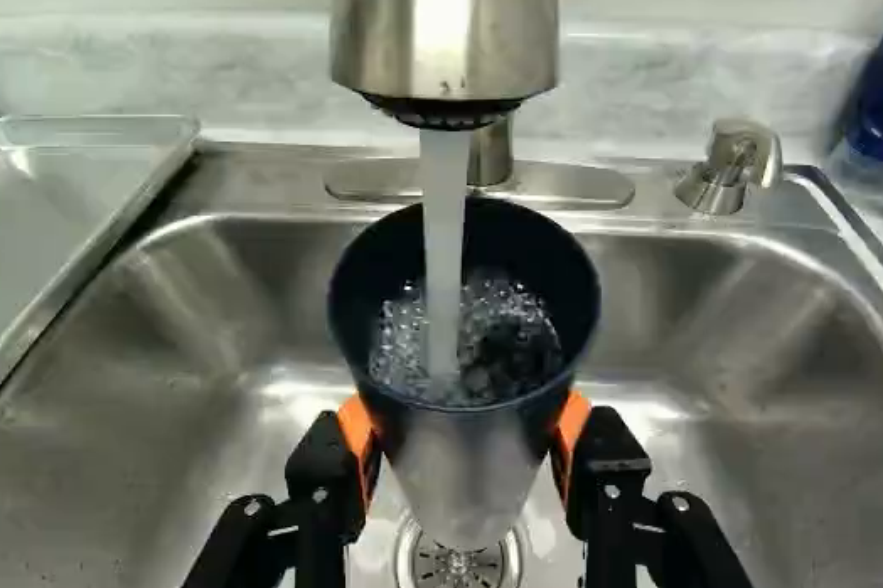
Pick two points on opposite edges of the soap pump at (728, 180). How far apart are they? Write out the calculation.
Physical size ≈ 7.0 cm
Opposite edges: (708, 213), (762, 126)
Apparent size = √((762 - 708)² + (213 - 126)²) = 102 px
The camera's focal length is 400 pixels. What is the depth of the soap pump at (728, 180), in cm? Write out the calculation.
Depth = focal length × physical size / apparent size = 400 × 7.0 / 102 = 27.5 cm
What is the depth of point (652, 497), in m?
0.38
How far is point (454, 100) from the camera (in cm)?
7.8
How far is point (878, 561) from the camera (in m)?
0.23
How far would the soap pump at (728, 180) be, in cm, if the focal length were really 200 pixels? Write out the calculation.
Depth = focal length × physical size / apparent size = 200 × 7.0 / 102 = 13.7 cm
